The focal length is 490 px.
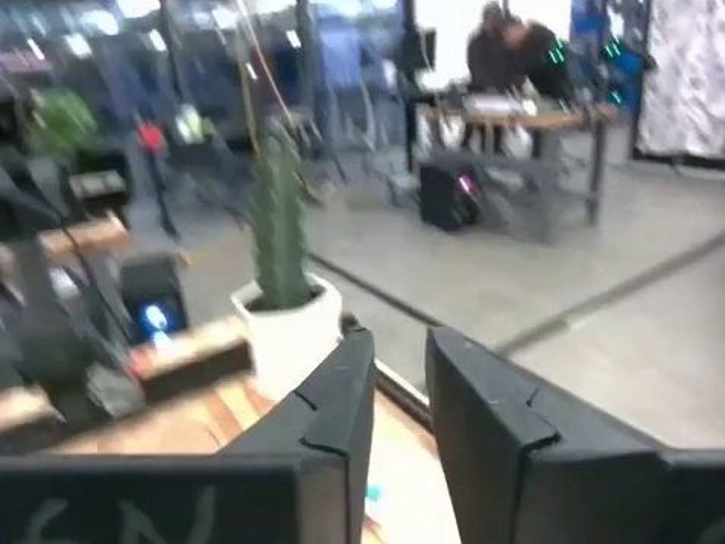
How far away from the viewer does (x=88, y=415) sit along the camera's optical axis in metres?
0.663

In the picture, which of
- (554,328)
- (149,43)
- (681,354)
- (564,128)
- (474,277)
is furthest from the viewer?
(149,43)

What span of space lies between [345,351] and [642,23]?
17.062ft

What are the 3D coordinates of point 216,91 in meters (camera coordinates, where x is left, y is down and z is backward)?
(1.385, -1.711, -4.673)

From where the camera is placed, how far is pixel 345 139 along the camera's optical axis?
538.9 cm

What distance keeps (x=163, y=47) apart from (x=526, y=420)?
5071 millimetres

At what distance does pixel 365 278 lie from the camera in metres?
3.127

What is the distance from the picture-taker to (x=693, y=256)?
9.920ft

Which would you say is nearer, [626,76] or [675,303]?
[675,303]

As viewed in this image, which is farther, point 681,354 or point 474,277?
point 474,277

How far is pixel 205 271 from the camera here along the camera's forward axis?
343.5cm

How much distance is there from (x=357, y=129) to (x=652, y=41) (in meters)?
2.878

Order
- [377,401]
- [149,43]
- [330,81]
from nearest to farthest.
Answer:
[377,401], [149,43], [330,81]

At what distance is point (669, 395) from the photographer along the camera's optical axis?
1897mm

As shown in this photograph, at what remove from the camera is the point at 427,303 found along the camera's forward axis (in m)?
2.753

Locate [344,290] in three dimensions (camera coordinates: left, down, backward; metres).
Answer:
(0.110, 0.113, -2.995)

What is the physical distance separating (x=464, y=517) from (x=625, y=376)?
2243 millimetres

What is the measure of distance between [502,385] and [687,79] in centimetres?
529.1

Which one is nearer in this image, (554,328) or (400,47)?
(554,328)

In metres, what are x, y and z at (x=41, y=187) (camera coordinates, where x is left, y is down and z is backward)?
(0.235, -0.062, -0.360)

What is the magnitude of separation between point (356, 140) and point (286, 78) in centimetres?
98.9

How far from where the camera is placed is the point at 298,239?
63.7 centimetres

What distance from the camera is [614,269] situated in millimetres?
2944
